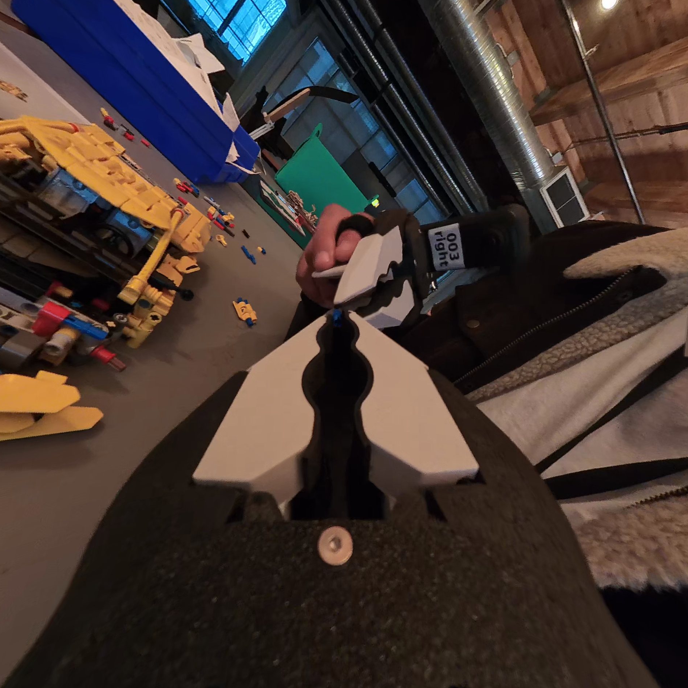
The camera sees the spot at (x=77, y=66) at a depth of 15 in.
Ranking the spot at (x=103, y=498) and the spot at (x=441, y=255) by depth, the farther comes out as the spot at (x=441, y=255).
Of the spot at (x=68, y=293) and the spot at (x=453, y=227), the camera is closer to the spot at (x=68, y=293).
Of the spot at (x=366, y=364) and the spot at (x=547, y=659), the one sitting further away is the spot at (x=366, y=364).
The real-world distance between the spot at (x=366, y=364) and the spot at (x=68, y=293) is approximately 6 in.
